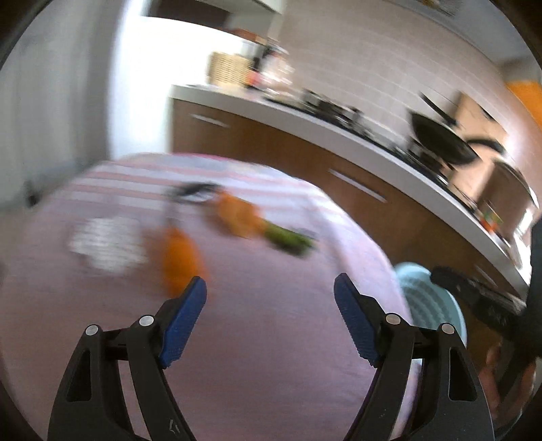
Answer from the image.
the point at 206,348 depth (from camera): 0.152 metres
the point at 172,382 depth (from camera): 0.118 metres
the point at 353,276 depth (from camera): 0.260 metres
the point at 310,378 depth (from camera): 0.153 metres
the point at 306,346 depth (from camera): 0.179 metres
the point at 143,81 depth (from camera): 0.452 metres
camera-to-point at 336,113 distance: 0.631 metres
